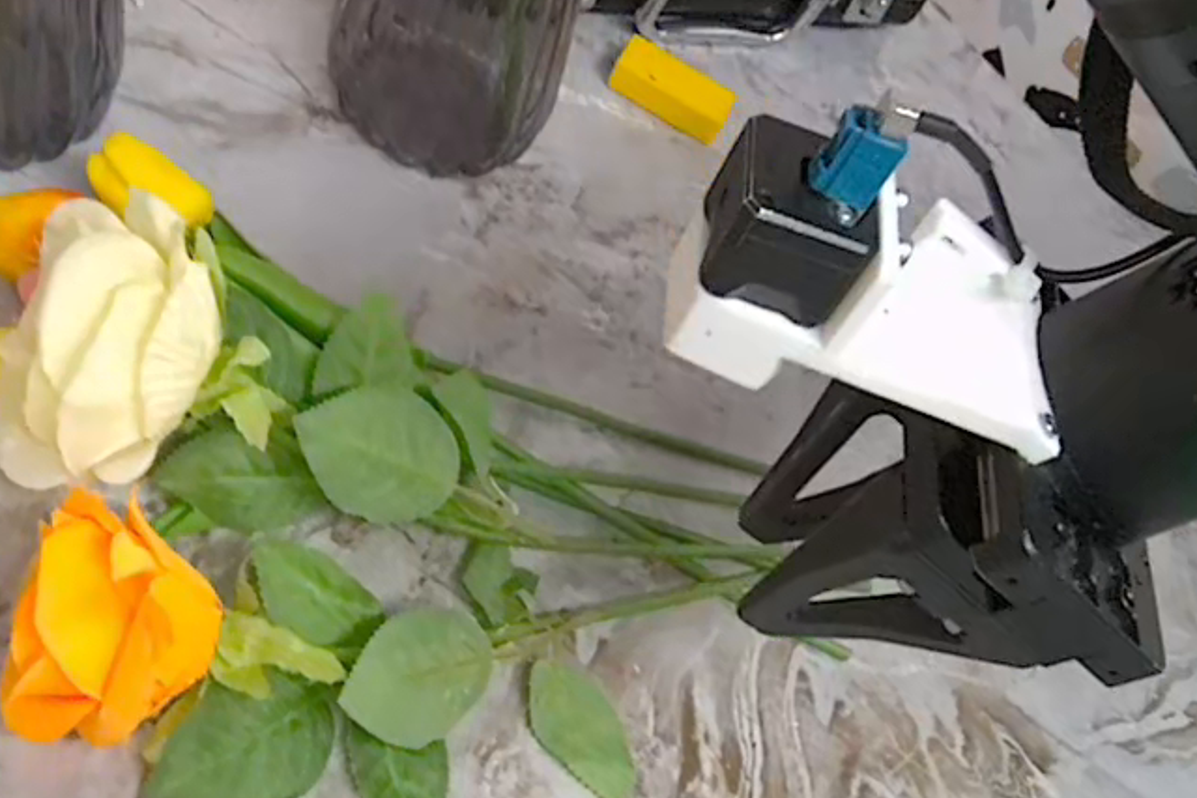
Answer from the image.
Need depth of the big leaf @ column 425, row 668 from the camera. I need it in mm. Roughly is fine. Answer in JSON.
Answer:
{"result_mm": 384}
Need depth of the white rose from the camera. I need it in mm. Roughly is fine. Answer in JSON.
Answer:
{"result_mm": 348}
What length does the white rose have? I need it in mm. Roughly is fine. Answer in JSON.
Answer:
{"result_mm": 84}
What width must the gripper clear to close on the white rose? I need it in mm. Roughly is fine. Answer in JSON.
Answer:
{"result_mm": 52}
